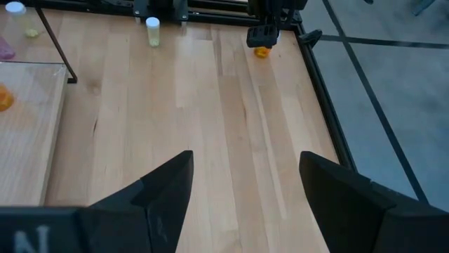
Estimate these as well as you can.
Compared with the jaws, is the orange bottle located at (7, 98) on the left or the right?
Looks like left.
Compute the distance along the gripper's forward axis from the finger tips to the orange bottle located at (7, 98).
Estimated 9.2 inches.
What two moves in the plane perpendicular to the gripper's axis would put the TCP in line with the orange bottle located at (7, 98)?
The gripper should go 13.4 inches left and 1.1 inches down.
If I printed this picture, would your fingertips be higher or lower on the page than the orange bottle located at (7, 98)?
The fingertips are lower in the picture.
